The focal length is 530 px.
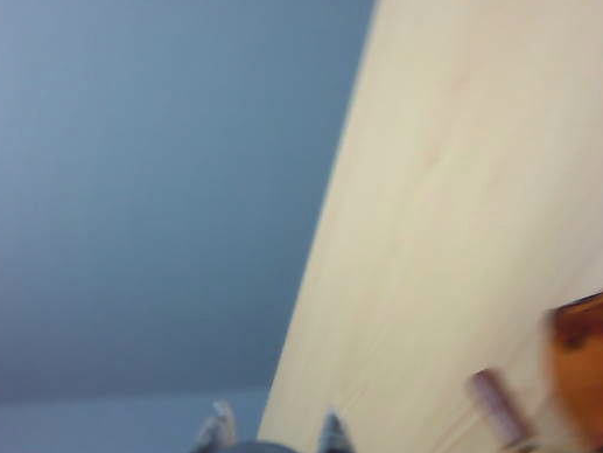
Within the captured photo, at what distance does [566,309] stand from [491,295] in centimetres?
14.0

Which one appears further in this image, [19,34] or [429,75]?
[19,34]

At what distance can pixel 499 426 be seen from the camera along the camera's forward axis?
278 mm

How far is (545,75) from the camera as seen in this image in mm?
307

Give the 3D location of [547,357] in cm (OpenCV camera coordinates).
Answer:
(10.6, 5.7, 22.6)

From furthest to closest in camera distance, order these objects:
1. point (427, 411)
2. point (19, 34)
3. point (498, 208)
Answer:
point (19, 34)
point (427, 411)
point (498, 208)

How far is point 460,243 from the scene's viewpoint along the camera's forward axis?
388 mm

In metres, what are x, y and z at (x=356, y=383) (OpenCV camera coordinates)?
(0.059, 0.167, 0.566)

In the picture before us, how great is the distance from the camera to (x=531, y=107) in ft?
1.044

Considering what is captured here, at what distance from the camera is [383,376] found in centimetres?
50.6

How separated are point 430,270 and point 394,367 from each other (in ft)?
0.365

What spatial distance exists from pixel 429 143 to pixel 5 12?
93.8cm

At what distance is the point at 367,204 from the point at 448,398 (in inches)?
8.48

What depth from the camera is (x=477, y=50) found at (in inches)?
14.61

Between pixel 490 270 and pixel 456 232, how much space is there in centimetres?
4.7

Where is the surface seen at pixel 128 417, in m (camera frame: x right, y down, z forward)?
(-0.748, 0.828, 2.368)

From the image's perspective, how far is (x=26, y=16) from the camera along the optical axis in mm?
1034

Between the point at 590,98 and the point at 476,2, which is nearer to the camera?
the point at 590,98

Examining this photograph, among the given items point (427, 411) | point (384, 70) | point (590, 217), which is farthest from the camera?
point (384, 70)

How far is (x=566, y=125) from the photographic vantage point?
29.2 cm

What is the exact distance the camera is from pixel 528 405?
0.319m

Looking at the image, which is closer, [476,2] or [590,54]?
[590,54]

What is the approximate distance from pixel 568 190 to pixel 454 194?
113 mm
